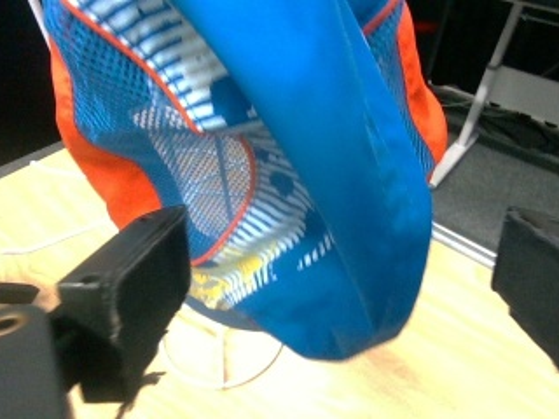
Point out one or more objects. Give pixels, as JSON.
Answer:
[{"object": "cap", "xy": [283, 166]}]

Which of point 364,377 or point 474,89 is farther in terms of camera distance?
point 474,89

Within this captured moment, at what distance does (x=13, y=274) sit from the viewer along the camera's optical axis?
0.478 m

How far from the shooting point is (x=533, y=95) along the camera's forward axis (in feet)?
4.608

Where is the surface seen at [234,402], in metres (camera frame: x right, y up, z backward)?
(-0.043, -0.187, -0.370)

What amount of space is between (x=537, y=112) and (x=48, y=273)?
1.672 m

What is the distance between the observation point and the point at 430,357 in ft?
1.305

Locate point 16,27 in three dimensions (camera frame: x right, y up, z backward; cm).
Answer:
(-89.6, 62.5, -134.8)

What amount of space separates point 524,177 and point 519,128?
1.286 feet

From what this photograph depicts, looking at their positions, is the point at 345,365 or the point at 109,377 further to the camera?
the point at 345,365

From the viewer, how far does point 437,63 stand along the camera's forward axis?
2.006 metres

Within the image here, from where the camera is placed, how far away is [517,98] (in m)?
1.447

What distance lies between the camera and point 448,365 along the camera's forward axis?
0.391 meters

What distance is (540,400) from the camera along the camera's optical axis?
0.365 metres

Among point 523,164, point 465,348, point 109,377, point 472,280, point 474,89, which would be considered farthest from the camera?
point 474,89

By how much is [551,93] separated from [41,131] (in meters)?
2.009

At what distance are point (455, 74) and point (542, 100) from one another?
26.19 inches

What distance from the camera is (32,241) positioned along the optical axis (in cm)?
51.6
